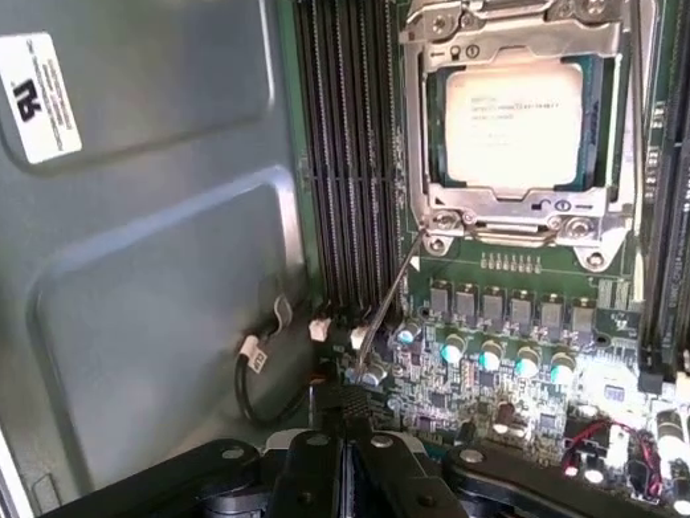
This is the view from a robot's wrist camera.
### The thin metal locking lever — depth in m? Just the number.
0.218

### What's nearer the camera in this picture, the cpu cover or the white sticker?
white sticker

### teleop here, will the white sticker fit between the pads at 0.027 m open?
Yes.

